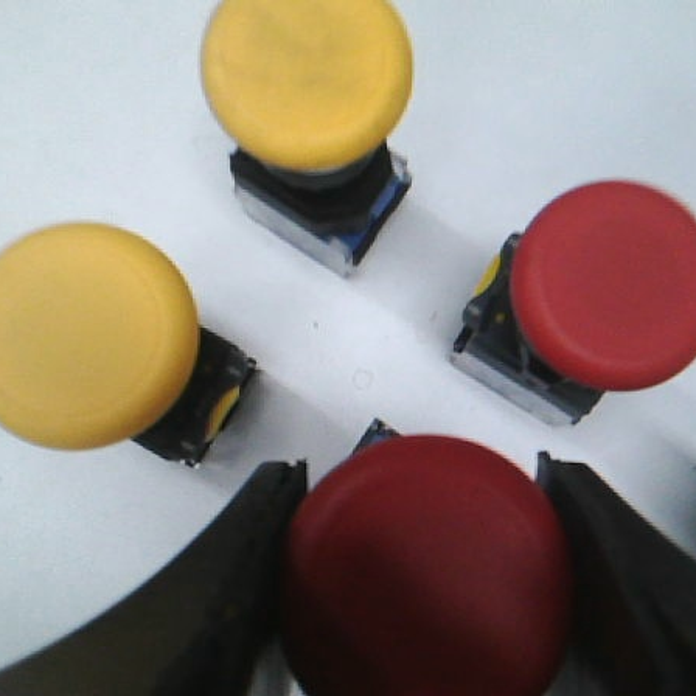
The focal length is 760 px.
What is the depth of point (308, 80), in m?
0.14
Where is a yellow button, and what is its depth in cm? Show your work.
Location: (80, 325)
Edges: (79, 224), (79, 448)
Span in pixels = 448 − 224 = 224 px
Physical span ≈ 3.8 cm
Depth = focal length × physical span ÷ span in pixels = 760 × 3.8 ÷ 224 = 12.9 cm
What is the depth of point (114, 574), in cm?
19.3
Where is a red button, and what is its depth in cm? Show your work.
Location: (614, 278)
Edges: (615, 182), (615, 389)
Span in pixels = 389 − 182 = 207 px
Physical span ≈ 3.8 cm
Depth = focal length × physical span ÷ span in pixels = 760 × 3.8 ÷ 207 = 14.0 cm
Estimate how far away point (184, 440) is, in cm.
16.2
